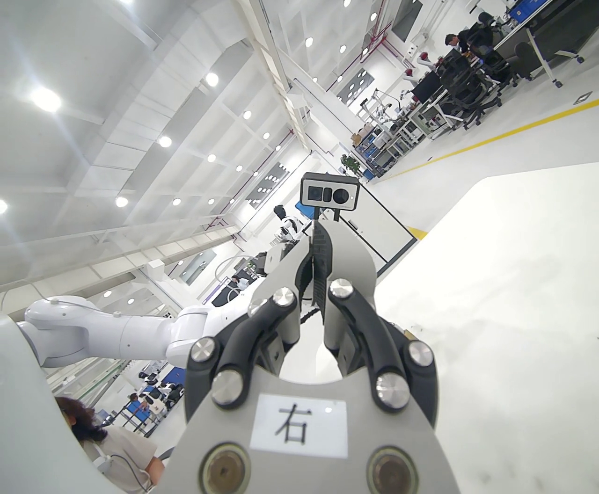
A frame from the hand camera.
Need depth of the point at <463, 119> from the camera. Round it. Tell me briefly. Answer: Estimated at 351 centimeters.
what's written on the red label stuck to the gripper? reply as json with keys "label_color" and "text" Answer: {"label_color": "white, not red", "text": "右"}
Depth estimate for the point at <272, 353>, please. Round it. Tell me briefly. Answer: Roughly 8 centimeters from the viewpoint.
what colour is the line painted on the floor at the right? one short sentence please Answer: the line on the floor is yellow.
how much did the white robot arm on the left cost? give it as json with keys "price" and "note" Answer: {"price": null, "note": "can't tell the price from a photo"}
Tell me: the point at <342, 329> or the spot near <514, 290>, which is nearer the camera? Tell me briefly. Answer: The point at <342, 329>.
